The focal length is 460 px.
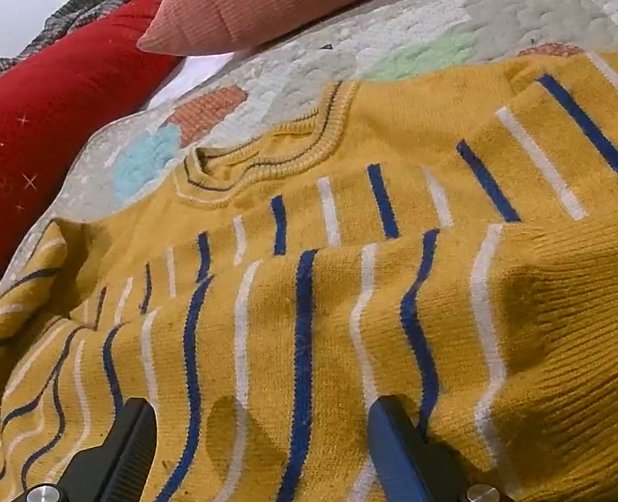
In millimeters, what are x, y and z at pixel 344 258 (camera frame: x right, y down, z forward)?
(10, 2, 133)

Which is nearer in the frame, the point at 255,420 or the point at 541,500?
the point at 541,500

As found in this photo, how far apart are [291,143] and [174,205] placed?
86mm

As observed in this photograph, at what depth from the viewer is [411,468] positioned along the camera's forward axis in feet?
0.259

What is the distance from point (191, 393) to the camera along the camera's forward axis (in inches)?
5.30

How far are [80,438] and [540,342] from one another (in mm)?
167

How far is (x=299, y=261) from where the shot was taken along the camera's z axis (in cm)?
14.0

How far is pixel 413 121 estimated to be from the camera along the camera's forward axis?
0.190 m

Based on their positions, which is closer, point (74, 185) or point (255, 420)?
point (255, 420)

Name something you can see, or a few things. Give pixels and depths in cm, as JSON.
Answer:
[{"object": "folded sleeve", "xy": [607, 348], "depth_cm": 7.7}]

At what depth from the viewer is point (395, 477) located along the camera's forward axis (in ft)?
0.274

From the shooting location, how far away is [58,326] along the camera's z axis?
22.8cm

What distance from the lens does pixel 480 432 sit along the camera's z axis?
0.272 ft

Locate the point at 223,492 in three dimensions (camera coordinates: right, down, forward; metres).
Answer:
(-0.021, 0.063, 0.106)

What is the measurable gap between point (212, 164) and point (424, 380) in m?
0.238

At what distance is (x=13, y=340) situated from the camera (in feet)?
0.756

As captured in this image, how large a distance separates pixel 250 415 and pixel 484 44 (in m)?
0.245

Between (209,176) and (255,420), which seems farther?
(209,176)
